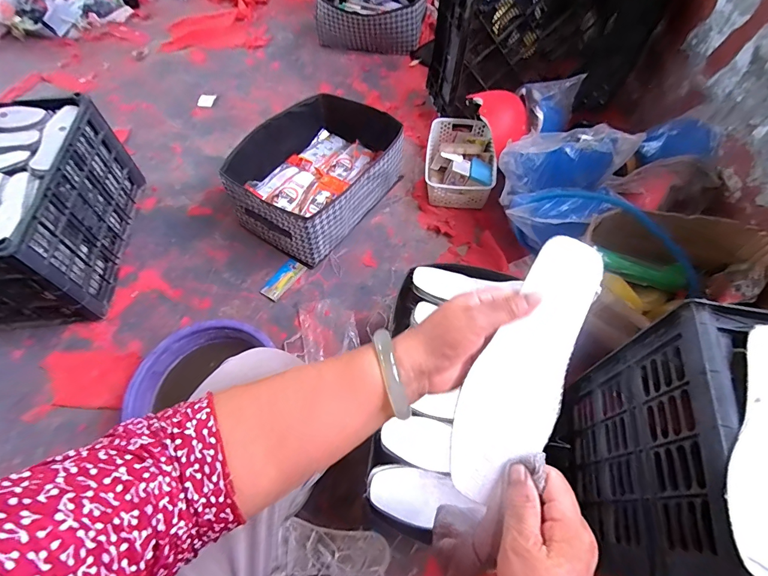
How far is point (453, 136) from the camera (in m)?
1.094
